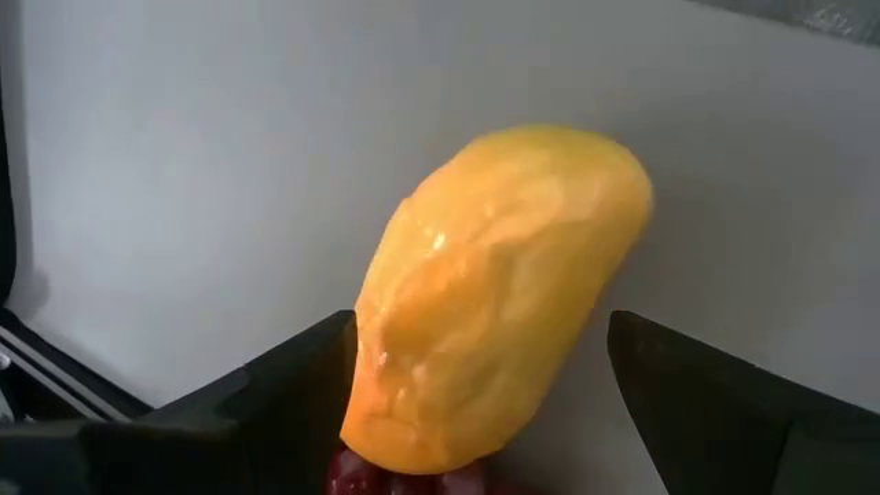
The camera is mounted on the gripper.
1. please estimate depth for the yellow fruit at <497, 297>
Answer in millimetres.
99 millimetres
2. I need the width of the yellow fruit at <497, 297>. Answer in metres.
0.054 metres
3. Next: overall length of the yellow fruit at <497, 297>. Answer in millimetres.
98 millimetres
